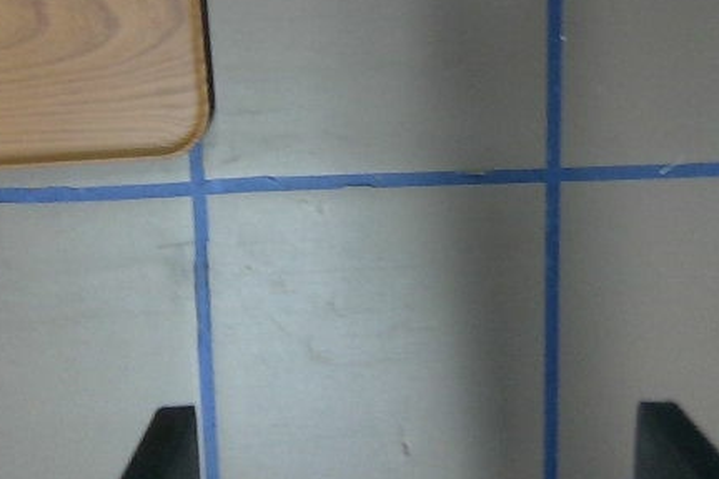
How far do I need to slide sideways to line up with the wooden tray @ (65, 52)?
Left: 204 mm
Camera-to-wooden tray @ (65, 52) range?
513 mm
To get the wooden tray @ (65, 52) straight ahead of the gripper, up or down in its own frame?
Up
